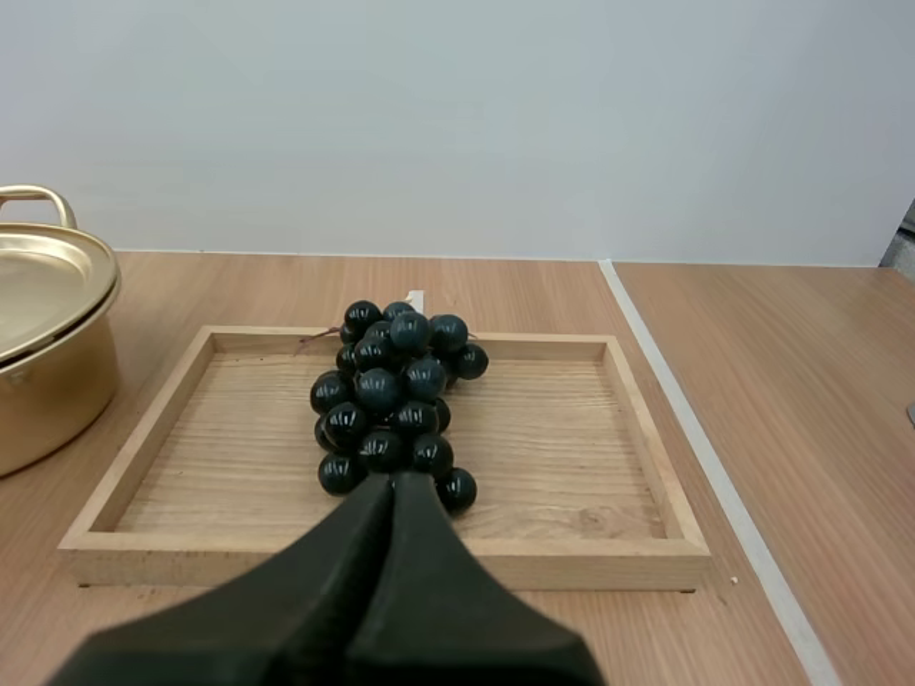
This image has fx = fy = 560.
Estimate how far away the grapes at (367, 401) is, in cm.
27.0
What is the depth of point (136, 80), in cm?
39.8
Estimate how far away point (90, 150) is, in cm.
42.7
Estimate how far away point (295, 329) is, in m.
0.347
